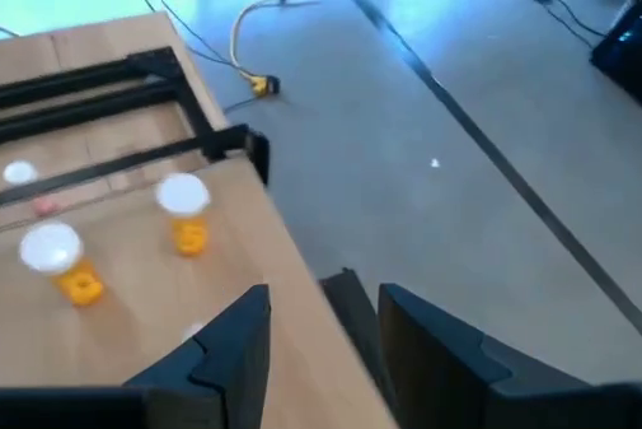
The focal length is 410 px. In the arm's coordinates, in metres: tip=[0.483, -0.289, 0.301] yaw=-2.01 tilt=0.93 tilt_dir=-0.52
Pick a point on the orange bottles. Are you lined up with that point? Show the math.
Orange bottles: pixel (184, 217)
Going straight down, the gripper lands at: (280, 401)
Error right in the picture ~ -0.060 m
Error up in the picture ~ 0.085 m
Picture right, in the arm's axes = (cos(yaw), sin(yaw)) = (cos(-2.01), sin(-2.01)) = (-0.425, -0.905)
Picture up, in the arm's axes = (-sin(yaw), cos(yaw)) = (0.905, -0.425)
Move = error right * picture right + error up * picture up = -0.060 * (-0.425, -0.905) + 0.085 * (0.905, -0.425) = (0.102, 0.018) m
Goal = tip + move = (0.483, -0.289) + (0.102, 0.018) = (0.585, -0.271) m
Distance to move = sqrt(0.102**2 + 0.018**2) = 0.104 m
Lined up (within 0.02 m)? 0.104 >= 0.02, so no
